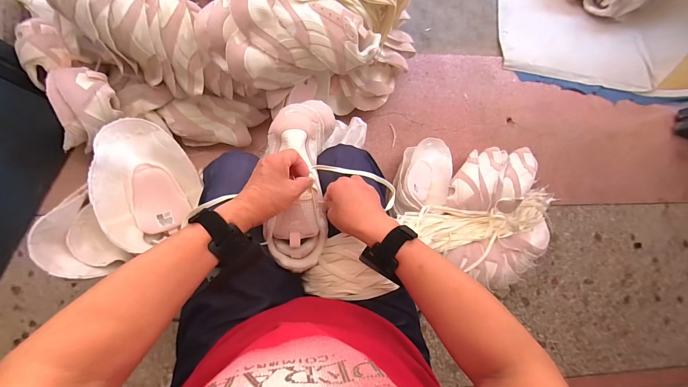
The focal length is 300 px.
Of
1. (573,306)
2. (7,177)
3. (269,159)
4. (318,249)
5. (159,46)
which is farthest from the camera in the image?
(573,306)

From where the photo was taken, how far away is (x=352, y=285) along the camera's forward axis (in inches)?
16.81

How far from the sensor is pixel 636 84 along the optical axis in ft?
3.477

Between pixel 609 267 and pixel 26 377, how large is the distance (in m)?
1.341

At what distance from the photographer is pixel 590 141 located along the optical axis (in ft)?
3.293

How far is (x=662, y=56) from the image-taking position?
40.50 inches

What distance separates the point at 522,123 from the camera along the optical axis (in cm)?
97.9

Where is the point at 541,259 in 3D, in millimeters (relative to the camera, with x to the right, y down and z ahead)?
(637, 213, 956)

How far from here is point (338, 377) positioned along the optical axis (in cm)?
20.6

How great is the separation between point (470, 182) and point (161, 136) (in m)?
0.706

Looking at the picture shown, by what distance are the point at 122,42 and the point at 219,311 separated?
1.806ft

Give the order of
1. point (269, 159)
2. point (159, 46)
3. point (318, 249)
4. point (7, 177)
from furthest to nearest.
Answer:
point (7, 177) → point (159, 46) → point (318, 249) → point (269, 159)

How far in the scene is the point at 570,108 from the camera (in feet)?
3.284

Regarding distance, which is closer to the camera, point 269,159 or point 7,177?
point 269,159

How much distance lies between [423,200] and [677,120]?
0.982 m

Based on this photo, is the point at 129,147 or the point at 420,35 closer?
the point at 129,147

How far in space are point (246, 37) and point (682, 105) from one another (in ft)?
4.684

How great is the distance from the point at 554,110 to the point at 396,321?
969mm

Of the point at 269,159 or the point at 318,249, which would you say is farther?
the point at 318,249

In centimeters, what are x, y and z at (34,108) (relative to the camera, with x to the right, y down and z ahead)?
(-72.0, -19.8, 68.7)

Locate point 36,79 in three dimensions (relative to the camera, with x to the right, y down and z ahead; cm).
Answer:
(-66.7, -24.6, 64.2)

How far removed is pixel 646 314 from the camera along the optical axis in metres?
0.992

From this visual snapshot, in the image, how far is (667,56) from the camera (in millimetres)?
1025
